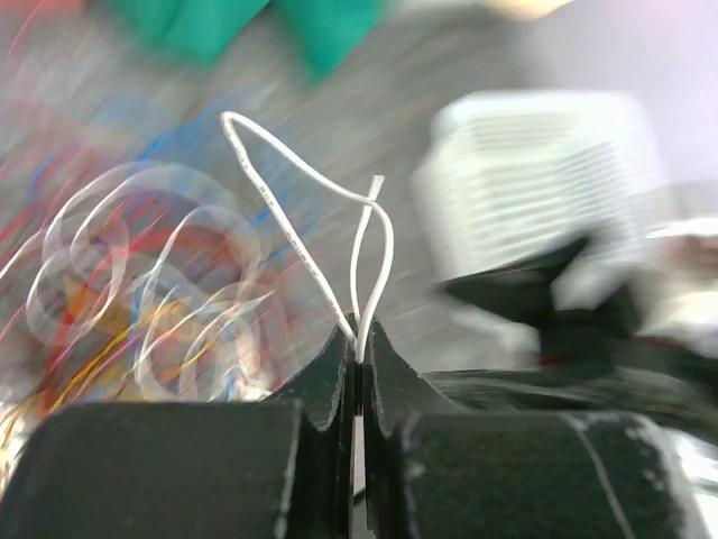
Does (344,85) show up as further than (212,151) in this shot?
Yes

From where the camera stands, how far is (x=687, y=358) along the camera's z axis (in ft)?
0.786

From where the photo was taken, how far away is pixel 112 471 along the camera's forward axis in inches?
1.20

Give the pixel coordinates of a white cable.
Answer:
(270, 200)

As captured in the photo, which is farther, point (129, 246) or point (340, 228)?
point (340, 228)

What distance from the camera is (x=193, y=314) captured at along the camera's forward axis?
38.2cm

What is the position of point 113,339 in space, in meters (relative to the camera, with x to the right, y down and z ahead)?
(-0.201, 0.055, 0.349)

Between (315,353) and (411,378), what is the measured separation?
35.4 centimetres

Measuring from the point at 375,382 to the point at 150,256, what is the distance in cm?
34.1

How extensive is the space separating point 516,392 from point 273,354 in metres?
0.240

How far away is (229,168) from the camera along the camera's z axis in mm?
426

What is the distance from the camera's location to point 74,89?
371 mm

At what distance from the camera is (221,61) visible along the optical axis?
0.443 metres

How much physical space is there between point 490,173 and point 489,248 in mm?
110

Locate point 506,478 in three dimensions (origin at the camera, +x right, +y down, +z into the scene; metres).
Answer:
(0.010, 0.014, 0.030)

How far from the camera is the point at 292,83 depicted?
48.1 cm

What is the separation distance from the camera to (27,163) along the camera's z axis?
34.3 centimetres
